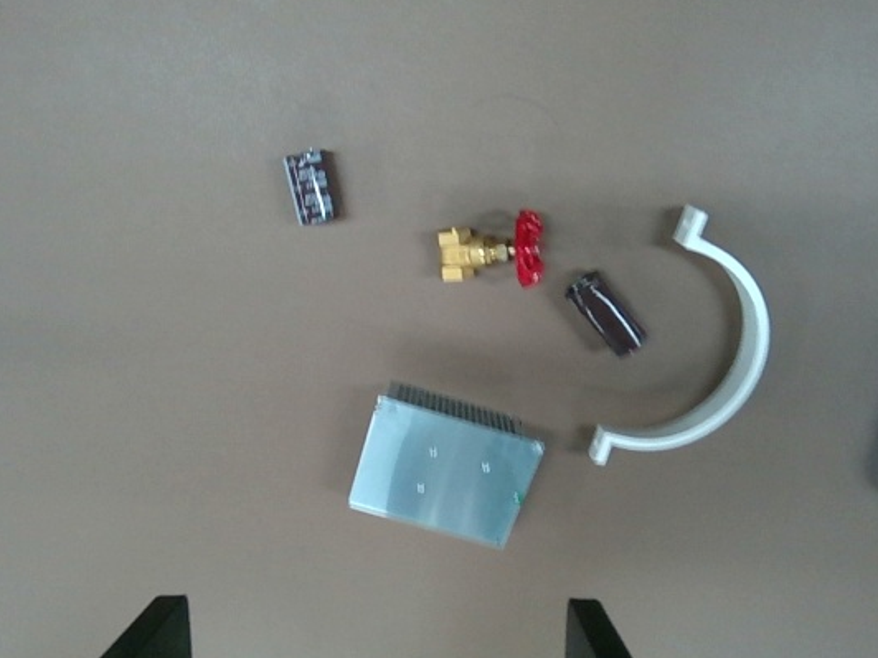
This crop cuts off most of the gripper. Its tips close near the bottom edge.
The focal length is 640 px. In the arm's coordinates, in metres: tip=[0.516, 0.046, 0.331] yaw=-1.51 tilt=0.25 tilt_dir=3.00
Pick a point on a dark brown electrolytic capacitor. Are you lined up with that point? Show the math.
Dark brown electrolytic capacitor: at (590, 294)
Where the gripper would land: (426, 324)
Offset right in the image ≈ 0.117 m
Offset up in the image ≈ 0.027 m
Image right, in the arm's axes = (cos(yaw), sin(yaw)) = (cos(-1.51), sin(-1.51)) = (0.061, -0.998)
Image up, in the arm's axes = (-sin(yaw), cos(yaw)) = (0.998, 0.061)
Move = offset right × image right + offset up × image up = 0.117 × (0.061, -0.998) + 0.027 × (0.998, 0.061) = (0.034, -0.115) m
Target = tip + move = (0.516, 0.046) + (0.034, -0.115) = (0.550, -0.069) m
Length of the move = √(0.034² + (-0.115)²) = 0.120 m
Lined up (within 0.02 m)? 0.120 ≥ 0.02, so no
